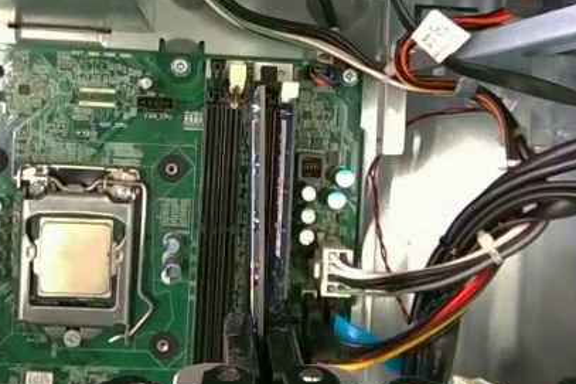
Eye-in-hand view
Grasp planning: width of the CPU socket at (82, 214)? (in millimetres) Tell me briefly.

Measured across, the CPU socket at (82, 214) comes to 49 millimetres.

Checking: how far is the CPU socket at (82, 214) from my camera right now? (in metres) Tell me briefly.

The CPU socket at (82, 214) has a depth from the camera of 0.232 metres.

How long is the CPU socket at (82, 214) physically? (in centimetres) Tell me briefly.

In real life, the CPU socket at (82, 214) is about 7.1 centimetres long.

